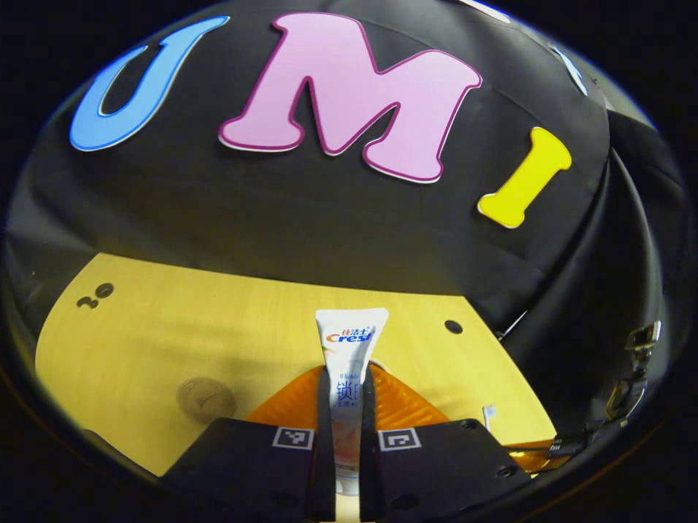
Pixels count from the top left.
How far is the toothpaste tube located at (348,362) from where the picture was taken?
Approx. 124 millimetres.

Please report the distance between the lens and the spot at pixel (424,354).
Approx. 421 millimetres.

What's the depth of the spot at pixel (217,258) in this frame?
Approx. 434 millimetres.

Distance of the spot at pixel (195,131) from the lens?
Approx. 236 millimetres.

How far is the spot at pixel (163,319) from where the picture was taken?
Approx. 317 millimetres.

